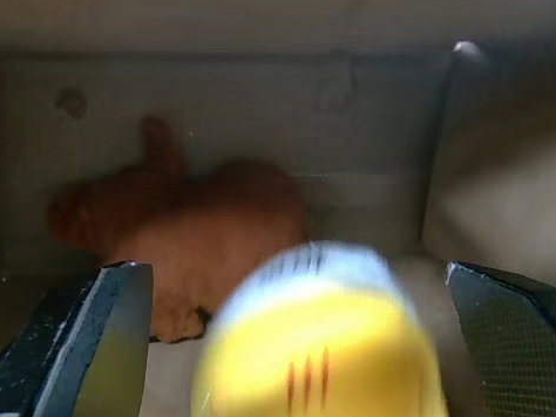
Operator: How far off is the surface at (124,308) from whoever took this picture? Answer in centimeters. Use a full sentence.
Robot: The estimated depth of the surface at (124,308) from the camera is 8 cm.
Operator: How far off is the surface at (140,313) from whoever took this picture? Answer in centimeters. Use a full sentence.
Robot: The estimated depth of the surface at (140,313) from the camera is 9 cm.
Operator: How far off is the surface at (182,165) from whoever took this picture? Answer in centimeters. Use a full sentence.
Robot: The estimated depth of the surface at (182,165) from the camera is 24 cm.
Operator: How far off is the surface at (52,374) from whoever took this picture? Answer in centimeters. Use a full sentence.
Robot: The estimated depth of the surface at (52,374) from the camera is 6 cm.
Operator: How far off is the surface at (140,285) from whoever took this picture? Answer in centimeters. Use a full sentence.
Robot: The estimated depth of the surface at (140,285) from the camera is 9 cm.
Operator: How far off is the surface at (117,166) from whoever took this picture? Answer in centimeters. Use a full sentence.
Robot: The estimated depth of the surface at (117,166) from the camera is 24 cm.
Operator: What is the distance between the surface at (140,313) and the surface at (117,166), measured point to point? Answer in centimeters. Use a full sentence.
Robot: The distance of the surface at (140,313) from the surface at (117,166) is about 16 cm.
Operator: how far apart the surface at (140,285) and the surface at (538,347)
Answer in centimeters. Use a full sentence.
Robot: distance from the surface at (140,285) to the surface at (538,347) is roughly 7 cm
